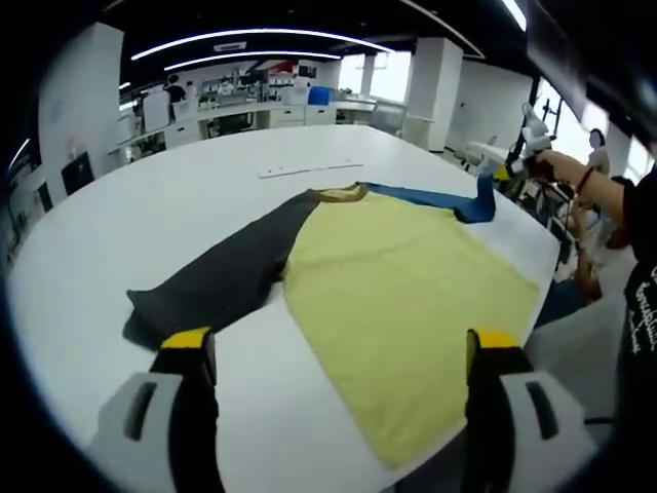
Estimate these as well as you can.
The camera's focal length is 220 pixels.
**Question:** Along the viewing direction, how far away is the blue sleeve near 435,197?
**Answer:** I'd estimate 48 centimetres.

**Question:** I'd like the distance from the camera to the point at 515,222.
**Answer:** The point at 515,222 sits about 47 centimetres away.

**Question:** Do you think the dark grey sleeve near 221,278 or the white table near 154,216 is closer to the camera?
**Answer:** Looks like the dark grey sleeve.

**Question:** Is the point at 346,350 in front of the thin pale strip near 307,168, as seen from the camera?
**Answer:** yes

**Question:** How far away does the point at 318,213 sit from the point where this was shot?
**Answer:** Estimated at 38 centimetres.

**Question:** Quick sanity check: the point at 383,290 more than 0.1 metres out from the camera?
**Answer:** yes

